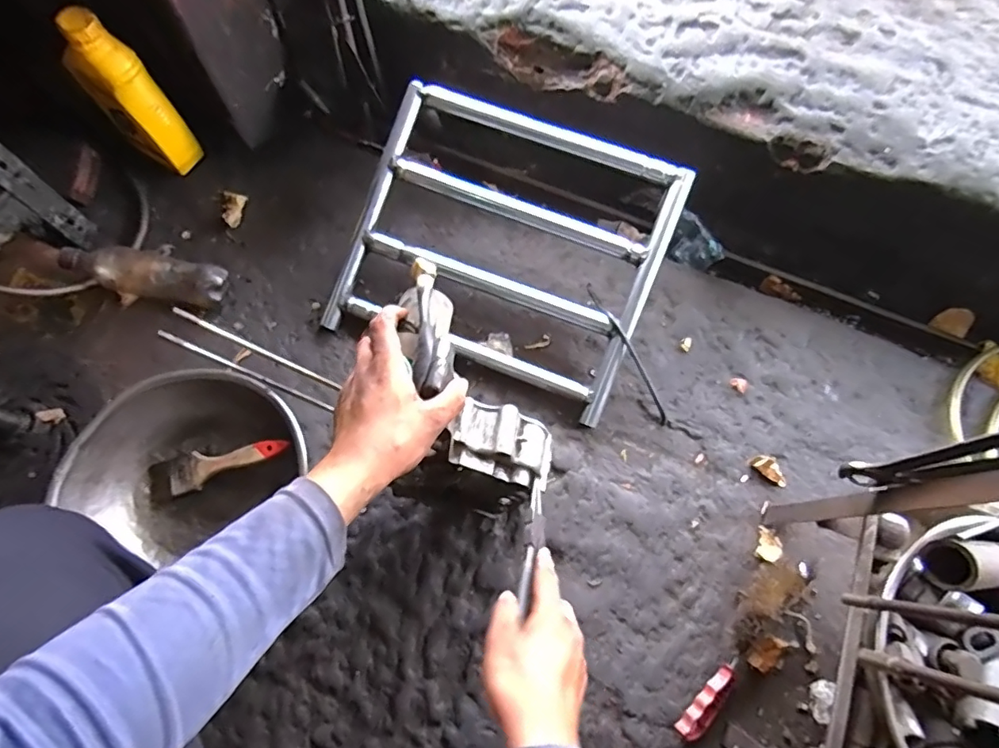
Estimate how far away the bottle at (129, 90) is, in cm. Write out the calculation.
Edge pixels: (58, 11), (192, 168)
Actual size across the line of sight ≈ 28.1 cm
Size in pixels = sqrt((192 - 58)^2 + (168 - 11)^2) = 206 px
Focal length ≈ 540 px
Distance = focal length * actual size / size in pixels = 540 * 28.1 / 206 = 73.7 cm
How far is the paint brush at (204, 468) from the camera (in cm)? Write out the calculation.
Edge pixels: (149, 488), (288, 441)
Actual size across the line of sight ≈ 18.1 cm
Size in pixels = sqrt((288 - 149)^2 + (488 - 441)^2) = 147 px
Distance = focal length * actual size / size in pixels = 540 * 18.1 / 147 = 66.5 cm
